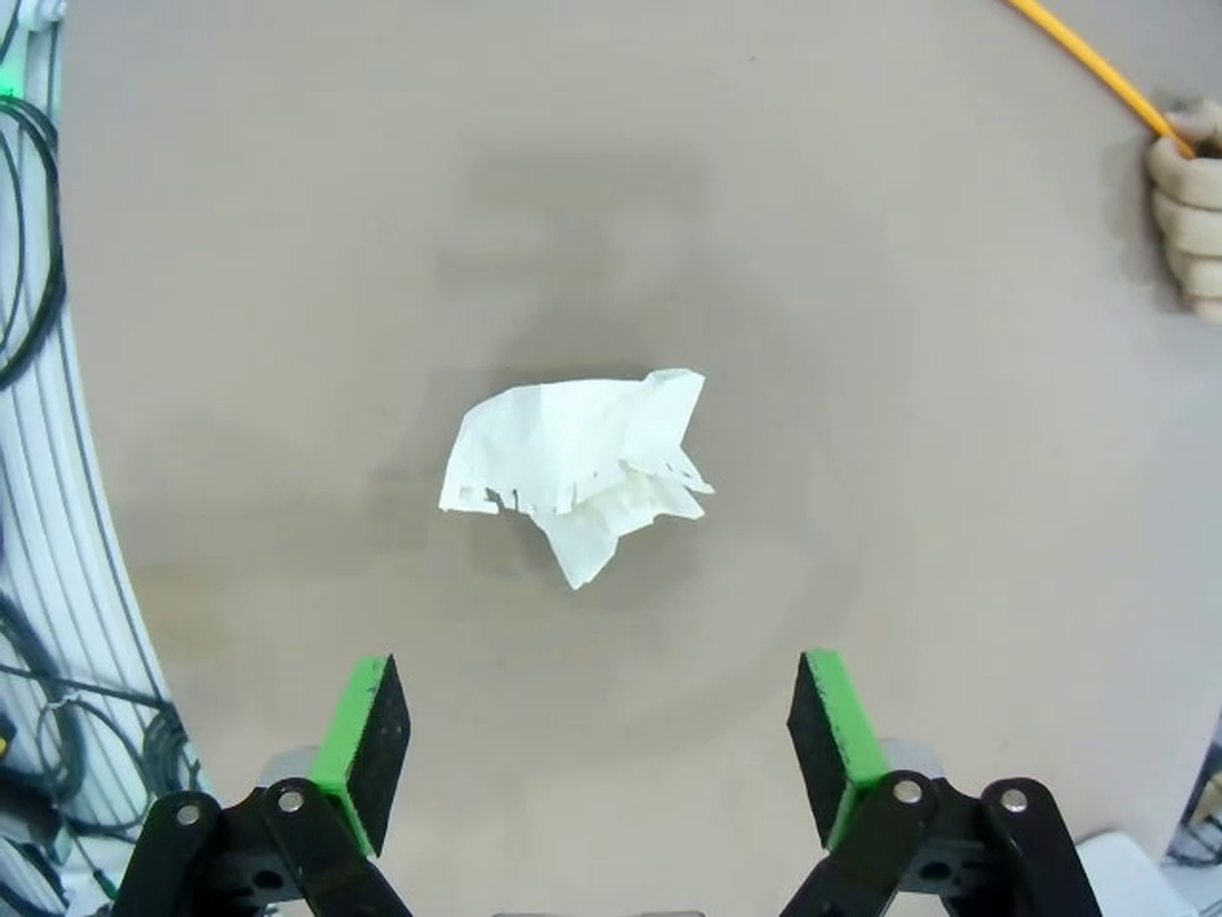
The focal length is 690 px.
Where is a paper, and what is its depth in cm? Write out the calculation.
Pixel: (583, 457)
Edge pixels: (439, 500), (695, 469)
Apparent size = √((695 - 439)² + (500 - 469)²) = 258 px
Actual size ≈ 8.1 cm
Distance = focal length × actual size / apparent size = 690 × 8.1 / 258 = 21.7 cm
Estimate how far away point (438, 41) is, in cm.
20.0
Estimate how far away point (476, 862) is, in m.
0.287
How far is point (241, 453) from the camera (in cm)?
23.1
